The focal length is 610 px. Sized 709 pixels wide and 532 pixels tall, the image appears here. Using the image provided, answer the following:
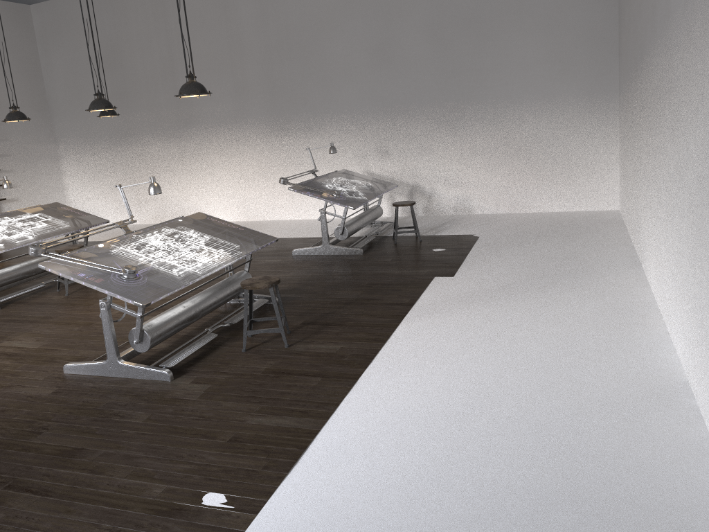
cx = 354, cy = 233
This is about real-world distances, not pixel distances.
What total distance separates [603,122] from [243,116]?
233 inches

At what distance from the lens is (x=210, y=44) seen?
1072 centimetres

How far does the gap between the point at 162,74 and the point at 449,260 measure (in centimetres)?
693

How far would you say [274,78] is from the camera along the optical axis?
10.5 metres

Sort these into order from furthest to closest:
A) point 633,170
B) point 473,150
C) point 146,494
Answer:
point 473,150
point 633,170
point 146,494

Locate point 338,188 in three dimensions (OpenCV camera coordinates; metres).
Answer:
(-0.21, -0.62, 8.30)

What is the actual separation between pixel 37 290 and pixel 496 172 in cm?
664

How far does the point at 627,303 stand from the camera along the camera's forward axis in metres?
5.12

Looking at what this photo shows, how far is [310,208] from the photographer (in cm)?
1075

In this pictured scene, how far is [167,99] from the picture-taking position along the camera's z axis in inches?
442

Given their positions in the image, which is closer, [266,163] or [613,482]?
[613,482]

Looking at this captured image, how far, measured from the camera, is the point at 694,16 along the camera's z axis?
3320 millimetres

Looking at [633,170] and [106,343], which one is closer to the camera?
[106,343]

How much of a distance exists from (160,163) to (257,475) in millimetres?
9379

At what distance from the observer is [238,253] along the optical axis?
17.7ft

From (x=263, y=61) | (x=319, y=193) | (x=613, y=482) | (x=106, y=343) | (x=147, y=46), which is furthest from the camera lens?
(x=147, y=46)

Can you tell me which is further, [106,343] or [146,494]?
[106,343]

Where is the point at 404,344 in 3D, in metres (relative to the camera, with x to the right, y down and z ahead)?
(0.38, 0.84, 4.68)

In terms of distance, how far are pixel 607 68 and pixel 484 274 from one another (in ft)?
14.2

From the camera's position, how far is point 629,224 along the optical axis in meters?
7.56

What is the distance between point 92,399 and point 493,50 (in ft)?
24.4

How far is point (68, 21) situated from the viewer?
38.0 ft

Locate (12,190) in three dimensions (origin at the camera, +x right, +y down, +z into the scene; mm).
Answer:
(-6329, -809, 11335)
